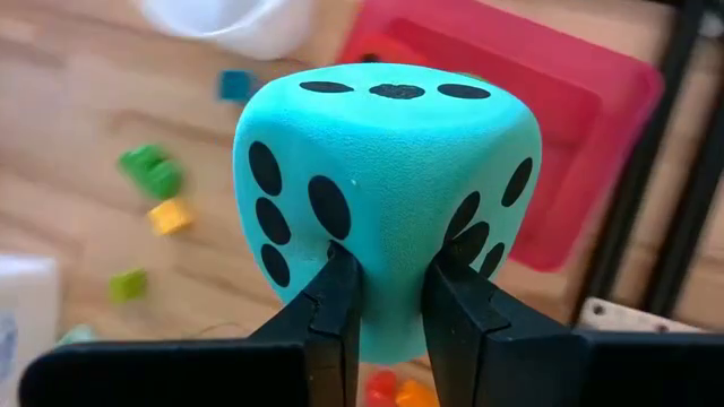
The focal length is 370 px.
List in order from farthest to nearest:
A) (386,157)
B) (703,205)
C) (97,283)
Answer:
(97,283) → (703,205) → (386,157)

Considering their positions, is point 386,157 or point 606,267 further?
point 606,267

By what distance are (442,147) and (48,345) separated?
59.9 centimetres

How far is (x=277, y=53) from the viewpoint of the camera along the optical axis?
0.38m

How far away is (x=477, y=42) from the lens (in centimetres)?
36.5

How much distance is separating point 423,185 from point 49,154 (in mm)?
567

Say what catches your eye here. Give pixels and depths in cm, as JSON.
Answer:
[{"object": "teal die", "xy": [385, 192], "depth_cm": 8.3}]

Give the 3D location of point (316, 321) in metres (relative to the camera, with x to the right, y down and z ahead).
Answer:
(-0.008, 0.020, 0.063)

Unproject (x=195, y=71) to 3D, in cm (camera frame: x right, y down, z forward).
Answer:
(-19.2, -15.1, 42.6)

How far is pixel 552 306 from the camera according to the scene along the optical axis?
1.214ft

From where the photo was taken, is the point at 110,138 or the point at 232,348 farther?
the point at 110,138

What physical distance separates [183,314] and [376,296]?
0.43 metres

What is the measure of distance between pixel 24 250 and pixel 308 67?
1.464 ft

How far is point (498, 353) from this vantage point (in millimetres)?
56

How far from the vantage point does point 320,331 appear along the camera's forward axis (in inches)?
2.36

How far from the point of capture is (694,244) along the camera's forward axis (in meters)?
0.33

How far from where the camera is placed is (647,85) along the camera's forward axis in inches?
13.23

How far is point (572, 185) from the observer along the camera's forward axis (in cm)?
35.7
